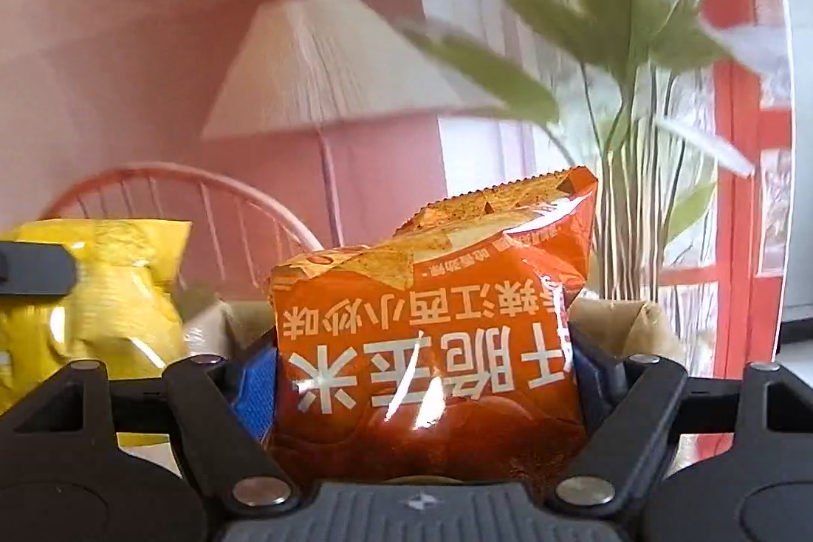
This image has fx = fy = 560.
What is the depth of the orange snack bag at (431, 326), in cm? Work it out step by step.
Physical span ≈ 6.1 cm
Edge pixels: (277, 323), (567, 329)
Span in pixels = sqrt((567 - 277)^2 + (329 - 323)^2) = 290 px
Depth = focal length * physical span / span in pixels = 560 * 6.1 / 290 = 11.8 cm
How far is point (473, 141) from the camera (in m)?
0.500
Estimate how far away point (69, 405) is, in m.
0.074
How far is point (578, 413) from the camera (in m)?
0.103
